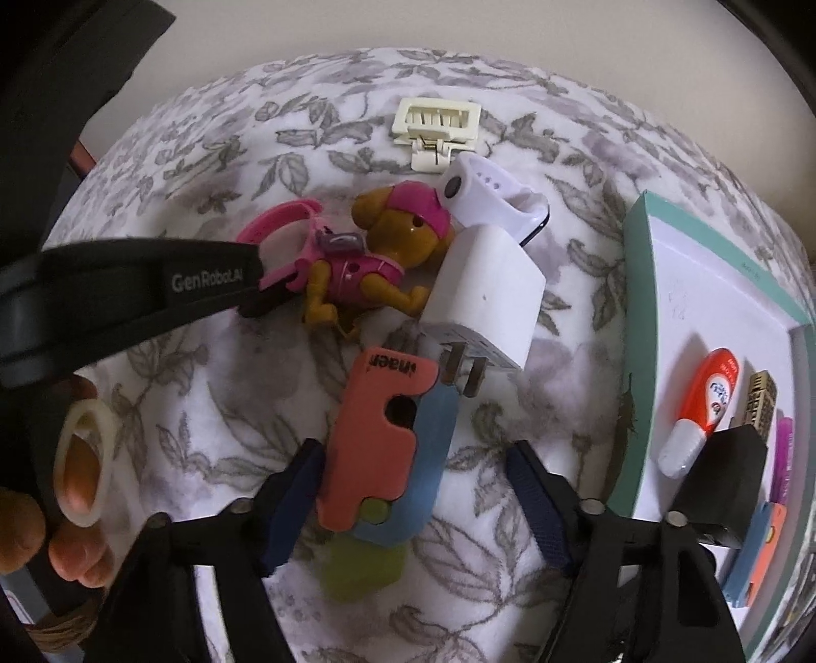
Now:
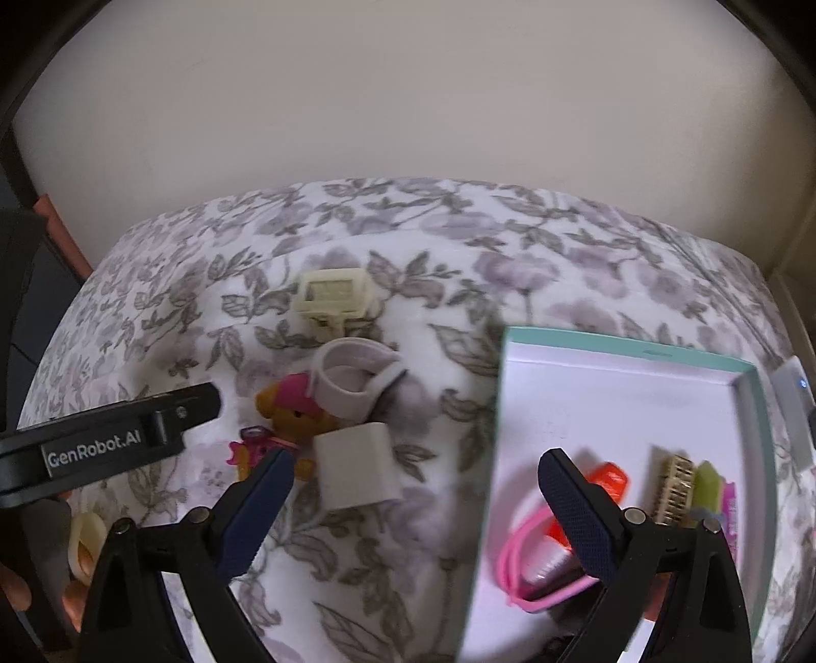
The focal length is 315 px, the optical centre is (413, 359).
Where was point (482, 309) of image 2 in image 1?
[597, 177]
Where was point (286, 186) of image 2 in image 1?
[349, 49]
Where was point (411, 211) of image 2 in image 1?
[506, 82]
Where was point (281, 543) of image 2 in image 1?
hidden
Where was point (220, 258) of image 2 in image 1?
[270, 104]
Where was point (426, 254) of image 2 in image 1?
[534, 116]
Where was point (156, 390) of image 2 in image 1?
[178, 232]
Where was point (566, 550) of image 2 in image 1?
[705, 434]
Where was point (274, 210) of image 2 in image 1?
[337, 65]
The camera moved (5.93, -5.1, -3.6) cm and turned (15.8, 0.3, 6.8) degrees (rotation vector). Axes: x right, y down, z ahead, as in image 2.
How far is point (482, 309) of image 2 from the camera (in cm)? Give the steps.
Match in image 1: (597, 177)
Lens distortion: too large to triangulate
Depth by eye ≈ 22.3 cm
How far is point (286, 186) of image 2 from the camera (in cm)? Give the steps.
Match in image 1: (349, 49)
Lens distortion: too large to triangulate
Depth by eye ≈ 37.7 cm
